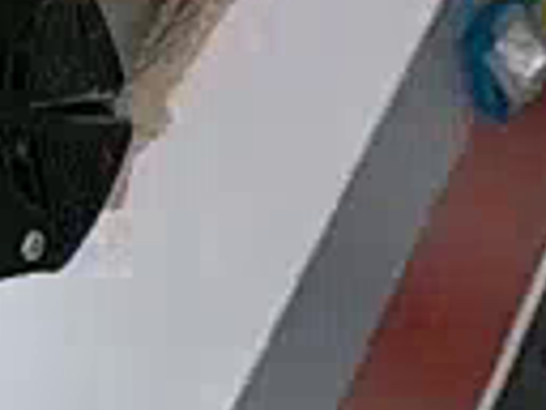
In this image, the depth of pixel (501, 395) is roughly 3.27 m.
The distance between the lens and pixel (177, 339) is 0.63 m.
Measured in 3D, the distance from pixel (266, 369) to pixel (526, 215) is 1.21 m.
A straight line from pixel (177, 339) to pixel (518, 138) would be 2.35 m long.
